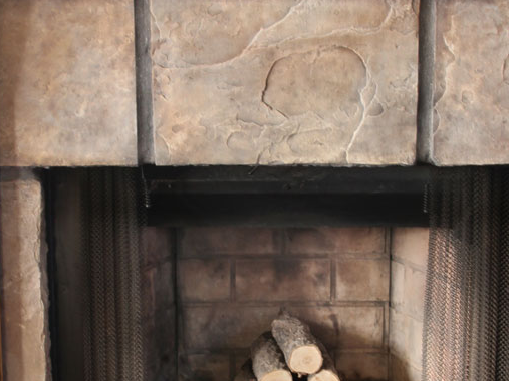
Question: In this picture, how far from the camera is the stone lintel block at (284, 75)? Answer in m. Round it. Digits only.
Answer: 1.8

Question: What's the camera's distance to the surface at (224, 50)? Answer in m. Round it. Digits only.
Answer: 1.8

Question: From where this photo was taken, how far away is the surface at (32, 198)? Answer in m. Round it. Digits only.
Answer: 1.8

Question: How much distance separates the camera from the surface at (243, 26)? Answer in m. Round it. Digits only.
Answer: 1.8

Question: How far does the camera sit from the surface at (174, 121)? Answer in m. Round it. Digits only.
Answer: 1.8

